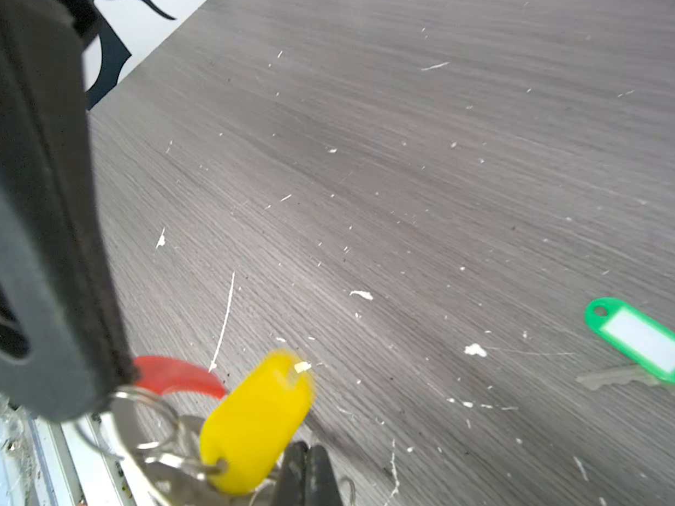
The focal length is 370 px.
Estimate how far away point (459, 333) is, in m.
0.216
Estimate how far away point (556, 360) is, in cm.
19.3
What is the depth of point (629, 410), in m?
0.174
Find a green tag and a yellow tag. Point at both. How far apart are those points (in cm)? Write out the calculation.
Green tag: at (673, 361), depth ≈ 17.2 cm
Yellow tag: at (247, 431), depth ≈ 10.7 cm
Gap in the image plane ≈ 19.0 cm
Depth gap = 17.2 − 10.7 = 6.5 cm
Total distance = √(gap in the image plane² + depth gap²) = √(19.0² + 6.5²) = 20.1 cm
